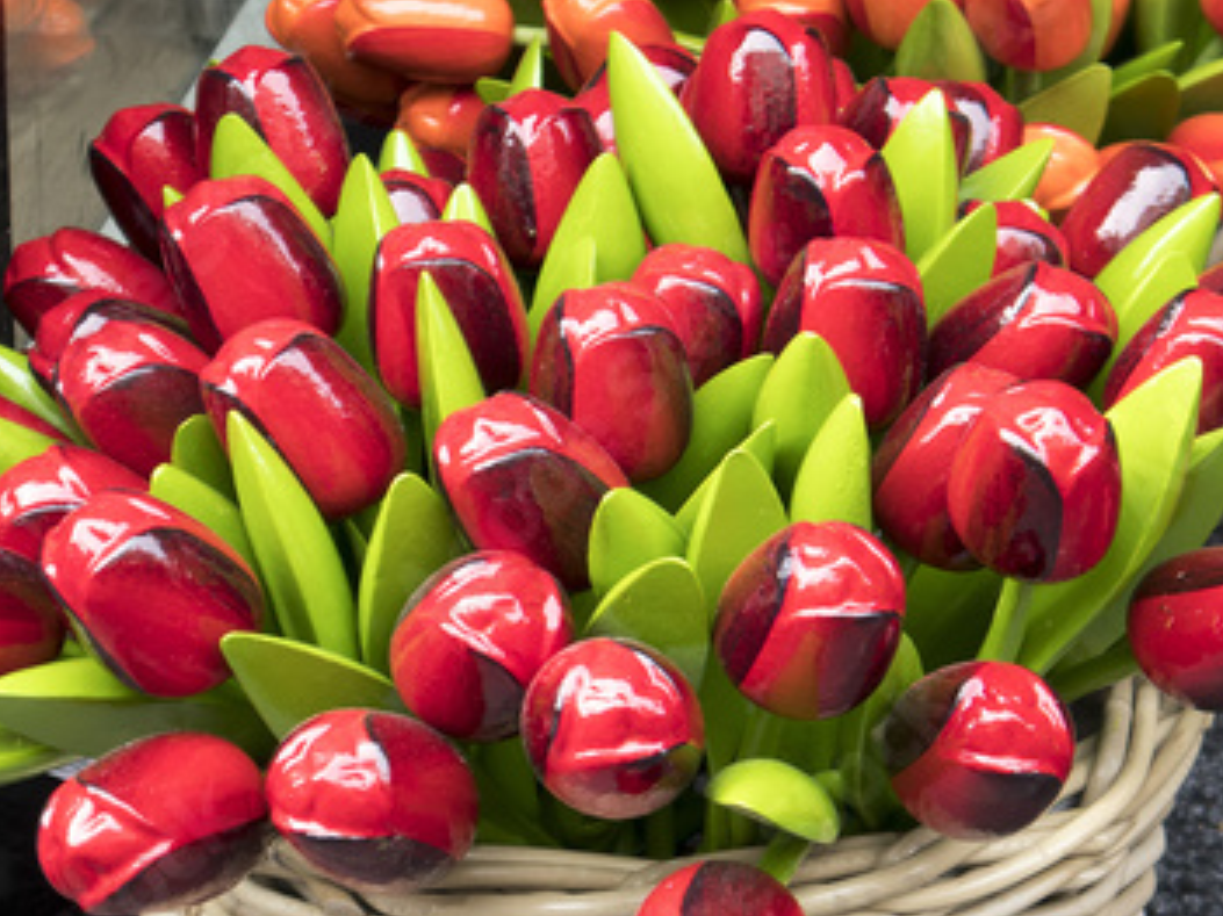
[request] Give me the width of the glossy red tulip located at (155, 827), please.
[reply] 4.3 centimetres
